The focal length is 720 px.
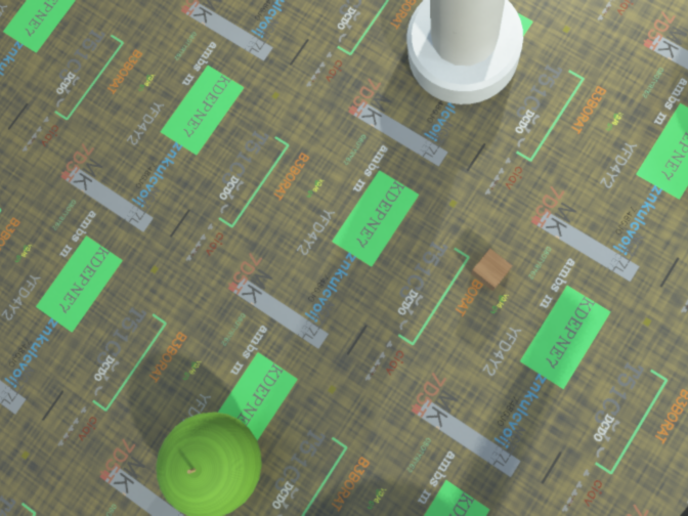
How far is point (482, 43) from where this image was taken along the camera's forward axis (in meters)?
0.536

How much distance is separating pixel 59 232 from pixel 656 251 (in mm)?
492

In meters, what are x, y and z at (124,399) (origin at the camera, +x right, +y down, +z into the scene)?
(-0.176, 0.114, 0.594)

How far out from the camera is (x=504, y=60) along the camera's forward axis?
1.852 ft

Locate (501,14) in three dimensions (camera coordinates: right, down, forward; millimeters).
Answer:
(114, -176, 517)

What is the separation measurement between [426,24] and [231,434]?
0.352m

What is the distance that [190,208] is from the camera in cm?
61.4

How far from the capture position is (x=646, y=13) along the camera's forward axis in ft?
1.942

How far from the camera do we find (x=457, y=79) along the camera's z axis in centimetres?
56.7

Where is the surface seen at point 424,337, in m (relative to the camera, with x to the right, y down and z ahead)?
(0.064, 0.063, 0.570)

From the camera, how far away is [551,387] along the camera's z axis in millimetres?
551

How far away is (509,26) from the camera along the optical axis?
0.569m

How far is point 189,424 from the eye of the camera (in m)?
0.527

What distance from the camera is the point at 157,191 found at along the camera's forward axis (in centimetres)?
62.1
